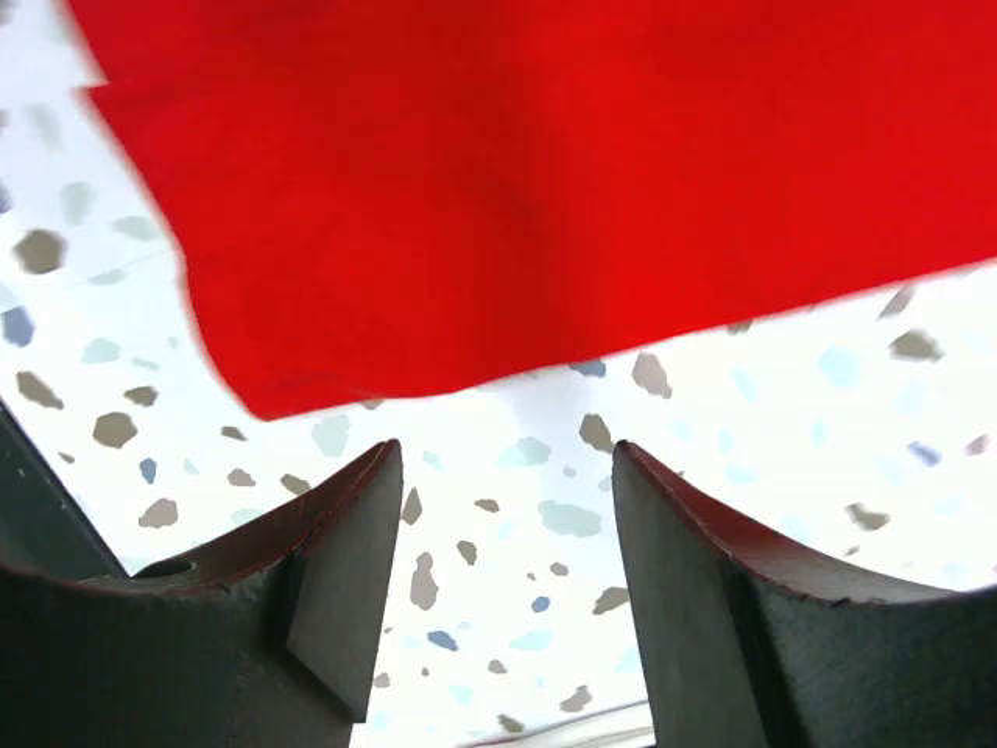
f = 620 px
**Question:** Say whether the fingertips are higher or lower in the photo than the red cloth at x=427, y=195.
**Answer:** Lower

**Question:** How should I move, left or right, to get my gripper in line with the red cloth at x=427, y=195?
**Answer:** Left

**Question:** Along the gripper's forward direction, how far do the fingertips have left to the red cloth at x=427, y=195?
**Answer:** ~3.8 in

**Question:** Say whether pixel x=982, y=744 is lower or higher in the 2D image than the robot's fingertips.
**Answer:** Lower

